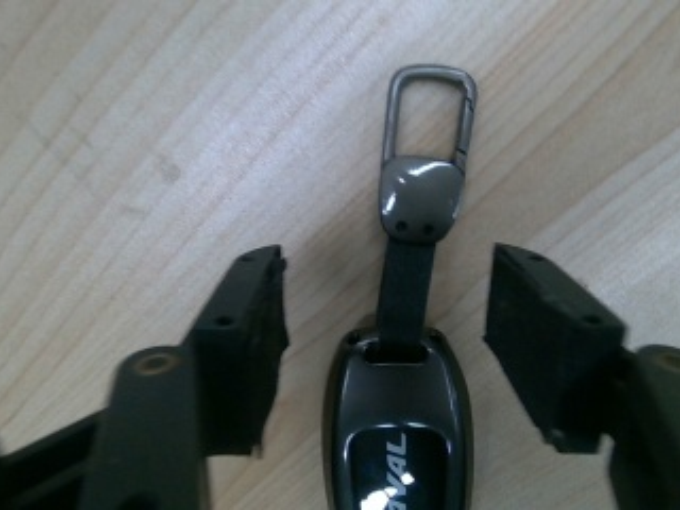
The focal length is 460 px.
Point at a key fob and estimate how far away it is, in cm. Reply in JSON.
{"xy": [398, 411], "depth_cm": 12.0}
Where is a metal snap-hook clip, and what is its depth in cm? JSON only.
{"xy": [423, 181], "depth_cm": 11.1}
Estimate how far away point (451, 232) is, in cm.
12.4
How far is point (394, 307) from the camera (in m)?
0.12
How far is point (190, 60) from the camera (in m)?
0.12
